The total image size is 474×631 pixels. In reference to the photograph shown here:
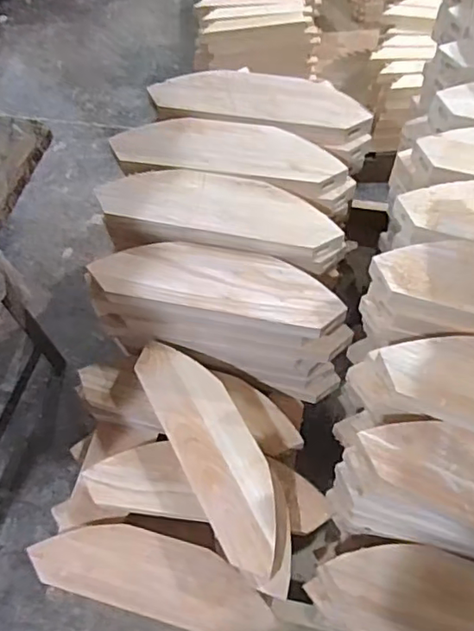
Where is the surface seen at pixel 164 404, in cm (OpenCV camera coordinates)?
(-9.4, 11.5, 74.0)

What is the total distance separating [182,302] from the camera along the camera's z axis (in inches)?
27.56

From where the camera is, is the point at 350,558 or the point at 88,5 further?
the point at 88,5

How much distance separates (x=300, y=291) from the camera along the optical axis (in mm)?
712

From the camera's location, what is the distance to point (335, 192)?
78.2cm

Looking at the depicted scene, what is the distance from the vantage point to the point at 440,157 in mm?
682

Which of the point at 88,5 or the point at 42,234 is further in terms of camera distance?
the point at 88,5

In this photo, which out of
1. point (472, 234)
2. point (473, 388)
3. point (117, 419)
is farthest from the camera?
point (117, 419)

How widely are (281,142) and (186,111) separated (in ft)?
0.492

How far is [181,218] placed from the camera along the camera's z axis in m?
0.742

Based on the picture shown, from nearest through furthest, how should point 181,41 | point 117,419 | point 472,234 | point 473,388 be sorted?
point 473,388 < point 472,234 < point 117,419 < point 181,41

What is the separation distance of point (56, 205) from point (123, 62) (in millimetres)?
679

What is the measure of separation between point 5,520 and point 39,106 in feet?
4.279

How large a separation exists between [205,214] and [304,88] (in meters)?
0.283

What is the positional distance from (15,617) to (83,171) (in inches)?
46.78

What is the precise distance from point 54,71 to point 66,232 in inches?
28.60

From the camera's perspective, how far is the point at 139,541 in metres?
0.723

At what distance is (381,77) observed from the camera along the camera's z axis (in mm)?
1409

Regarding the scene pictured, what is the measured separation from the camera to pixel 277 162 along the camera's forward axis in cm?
78.0

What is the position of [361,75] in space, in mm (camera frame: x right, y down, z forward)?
(327, -631, 1472)

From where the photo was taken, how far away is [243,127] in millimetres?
816

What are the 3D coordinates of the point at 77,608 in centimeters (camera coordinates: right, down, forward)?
(-31.1, 57.0, 112.5)

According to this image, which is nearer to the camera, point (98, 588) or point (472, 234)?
point (472, 234)
